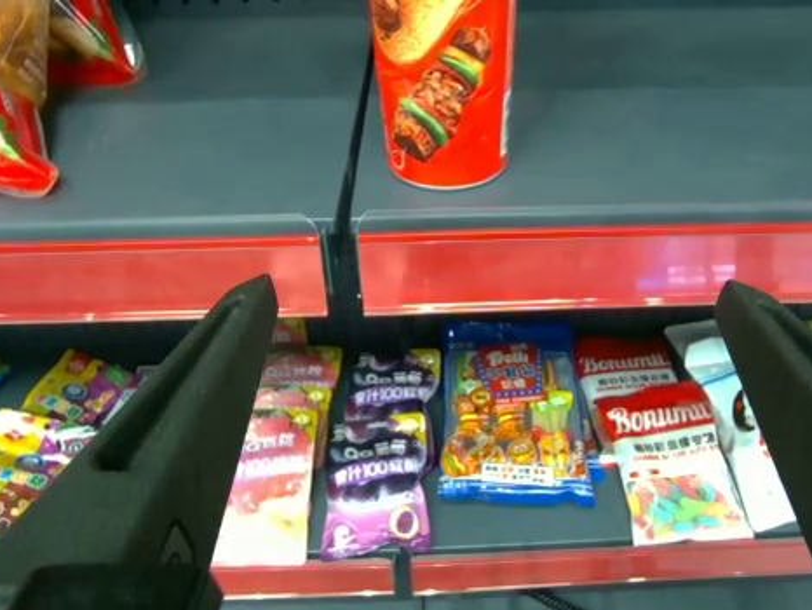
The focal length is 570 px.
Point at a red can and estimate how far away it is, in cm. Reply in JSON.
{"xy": [441, 37], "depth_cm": 24.0}
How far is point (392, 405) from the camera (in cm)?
66.8
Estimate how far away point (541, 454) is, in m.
0.61
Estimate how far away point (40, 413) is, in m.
0.67
